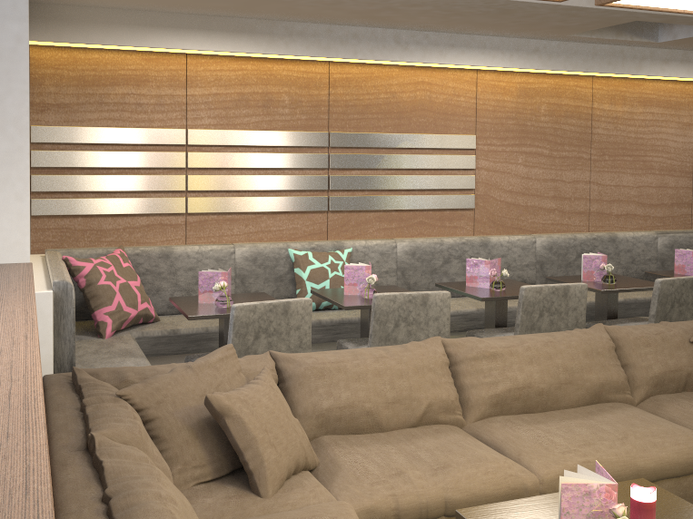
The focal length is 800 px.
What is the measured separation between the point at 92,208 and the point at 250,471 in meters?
2.59

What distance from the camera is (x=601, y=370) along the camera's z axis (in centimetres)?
332

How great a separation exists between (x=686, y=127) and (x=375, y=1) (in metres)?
3.25

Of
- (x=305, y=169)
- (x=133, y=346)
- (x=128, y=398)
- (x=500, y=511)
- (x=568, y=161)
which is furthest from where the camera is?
(x=568, y=161)

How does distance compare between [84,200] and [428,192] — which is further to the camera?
[428,192]

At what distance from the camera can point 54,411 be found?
2411 millimetres

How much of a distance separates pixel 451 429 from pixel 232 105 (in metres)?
2.59

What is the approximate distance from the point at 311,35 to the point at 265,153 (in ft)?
2.51

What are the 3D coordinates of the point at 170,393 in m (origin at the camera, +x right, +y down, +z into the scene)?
(-0.55, 0.41, 2.52)

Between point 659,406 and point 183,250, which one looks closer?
point 659,406

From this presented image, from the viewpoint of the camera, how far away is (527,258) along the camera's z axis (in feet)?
18.1

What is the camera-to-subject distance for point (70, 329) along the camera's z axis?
134 inches

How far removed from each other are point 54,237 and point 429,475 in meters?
2.81

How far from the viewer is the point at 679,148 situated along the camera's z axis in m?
6.12

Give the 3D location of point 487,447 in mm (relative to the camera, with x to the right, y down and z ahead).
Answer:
(488, 650, 2864)

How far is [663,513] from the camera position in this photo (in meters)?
2.31

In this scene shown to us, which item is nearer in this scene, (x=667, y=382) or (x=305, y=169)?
(x=667, y=382)

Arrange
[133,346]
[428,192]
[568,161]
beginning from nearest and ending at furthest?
[133,346]
[428,192]
[568,161]

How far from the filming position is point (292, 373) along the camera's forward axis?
290cm

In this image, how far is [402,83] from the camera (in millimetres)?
5188

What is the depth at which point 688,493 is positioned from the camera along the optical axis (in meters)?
2.90

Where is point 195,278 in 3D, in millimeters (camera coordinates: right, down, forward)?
(-873, 106, 4660)

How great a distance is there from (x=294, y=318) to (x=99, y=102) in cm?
191
